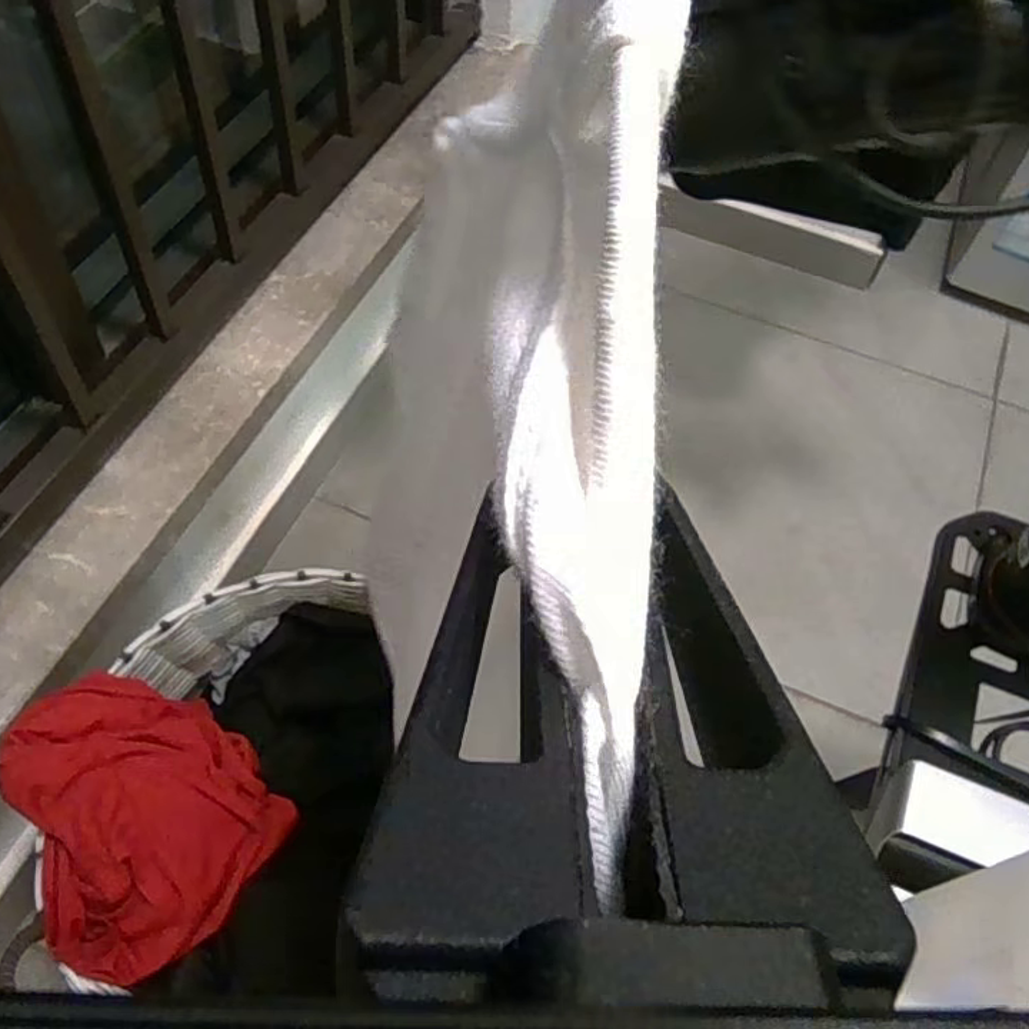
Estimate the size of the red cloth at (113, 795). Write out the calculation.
Real size: about 21.8 cm
Endpoints: (44, 697), (211, 933)
Apparent size = sqrt((211 - 44)^2 + (933 - 697)^2) = 289 px
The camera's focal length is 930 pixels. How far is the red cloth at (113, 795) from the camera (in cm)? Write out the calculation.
Depth = focal length * real size / apparent size = 930 * 21.8 / 289 = 70.2 cm
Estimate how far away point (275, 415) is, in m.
1.11
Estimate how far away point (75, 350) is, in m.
0.90
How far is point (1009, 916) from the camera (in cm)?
38.9
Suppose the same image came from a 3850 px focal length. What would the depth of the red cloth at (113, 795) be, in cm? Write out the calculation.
Depth = focal length * real size / apparent size = 3850 * 21.8 / 289 = 290.4 cm
